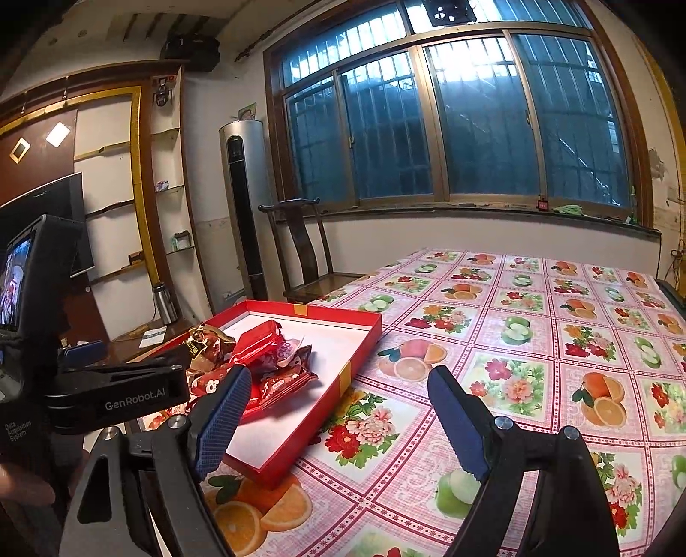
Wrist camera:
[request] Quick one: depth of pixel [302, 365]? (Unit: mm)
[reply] 275 mm
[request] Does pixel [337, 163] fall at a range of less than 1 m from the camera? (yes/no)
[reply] no
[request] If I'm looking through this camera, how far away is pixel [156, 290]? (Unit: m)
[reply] 1.491 m
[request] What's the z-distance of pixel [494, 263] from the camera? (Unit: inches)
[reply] 23.5 in
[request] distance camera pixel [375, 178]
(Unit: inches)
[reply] 66.6 in
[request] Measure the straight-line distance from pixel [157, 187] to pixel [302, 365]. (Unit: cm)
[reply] 192.6 cm
